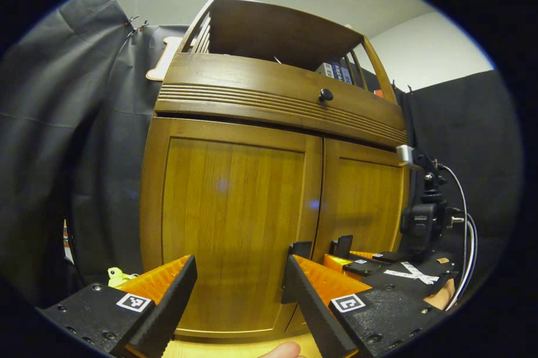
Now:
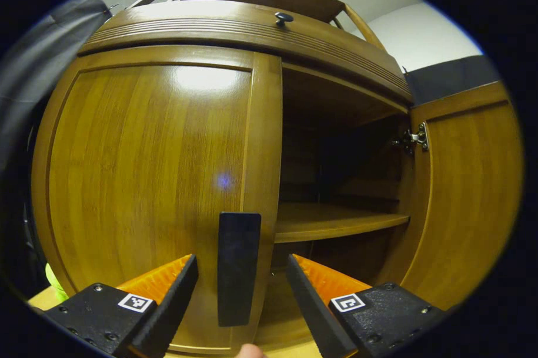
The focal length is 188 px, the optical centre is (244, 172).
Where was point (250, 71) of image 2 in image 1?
[303, 153]
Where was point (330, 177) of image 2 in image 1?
hidden
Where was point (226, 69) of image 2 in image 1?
[289, 152]
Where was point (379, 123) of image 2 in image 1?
hidden
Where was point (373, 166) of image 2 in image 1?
hidden
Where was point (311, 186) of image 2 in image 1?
hidden
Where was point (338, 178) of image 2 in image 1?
hidden
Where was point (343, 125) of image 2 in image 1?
hidden
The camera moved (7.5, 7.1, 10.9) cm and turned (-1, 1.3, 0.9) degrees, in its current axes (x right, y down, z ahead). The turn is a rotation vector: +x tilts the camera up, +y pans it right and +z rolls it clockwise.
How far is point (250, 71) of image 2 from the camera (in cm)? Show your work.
In image 1: (303, 153)
Lens distortion: too large to triangulate
Estimated depth ≈ 15.3 cm
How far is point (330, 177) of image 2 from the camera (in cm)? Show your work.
In image 1: hidden, so can't triangulate
Estimated depth ≈ 45.4 cm
